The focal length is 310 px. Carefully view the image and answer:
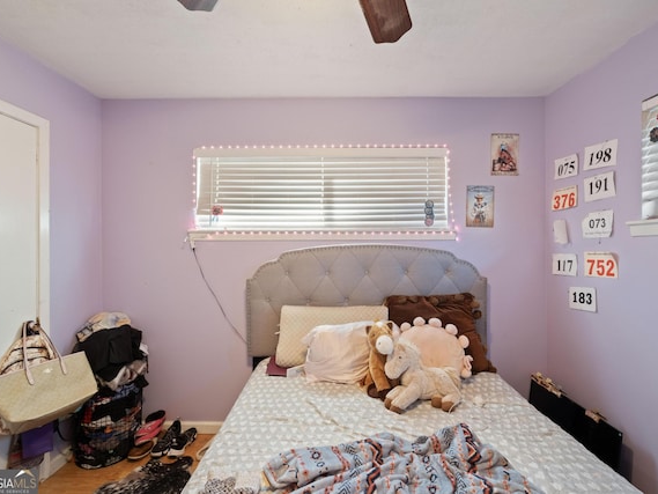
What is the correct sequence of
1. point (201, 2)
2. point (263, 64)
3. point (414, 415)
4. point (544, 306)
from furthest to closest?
point (544, 306), point (263, 64), point (414, 415), point (201, 2)

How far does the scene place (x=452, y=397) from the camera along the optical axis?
1.55 meters

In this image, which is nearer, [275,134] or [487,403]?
[487,403]

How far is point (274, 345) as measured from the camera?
7.28 feet

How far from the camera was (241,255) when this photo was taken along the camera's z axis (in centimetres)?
227

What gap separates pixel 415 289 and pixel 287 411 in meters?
1.17

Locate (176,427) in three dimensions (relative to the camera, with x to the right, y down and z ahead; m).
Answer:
(-1.07, 1.27, 2.20)

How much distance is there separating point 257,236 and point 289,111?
0.94m

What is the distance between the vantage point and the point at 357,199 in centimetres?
229

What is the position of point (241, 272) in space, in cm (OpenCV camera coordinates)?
(-64, 18, 228)

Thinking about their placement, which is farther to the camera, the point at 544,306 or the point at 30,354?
the point at 544,306

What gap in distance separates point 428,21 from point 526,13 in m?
0.44

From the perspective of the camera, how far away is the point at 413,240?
2.25 metres

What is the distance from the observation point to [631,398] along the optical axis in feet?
5.16

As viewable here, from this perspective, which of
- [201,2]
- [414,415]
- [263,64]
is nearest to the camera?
[201,2]

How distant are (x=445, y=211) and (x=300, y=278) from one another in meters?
1.17

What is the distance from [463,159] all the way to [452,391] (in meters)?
1.56

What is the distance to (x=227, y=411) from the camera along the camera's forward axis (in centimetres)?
228

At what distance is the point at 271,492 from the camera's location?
1.00m

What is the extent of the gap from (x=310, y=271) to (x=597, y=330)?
1.78m

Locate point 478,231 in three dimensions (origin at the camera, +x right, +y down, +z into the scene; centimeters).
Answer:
(108, -11, 224)

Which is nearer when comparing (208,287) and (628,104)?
(628,104)

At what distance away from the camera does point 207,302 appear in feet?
7.49
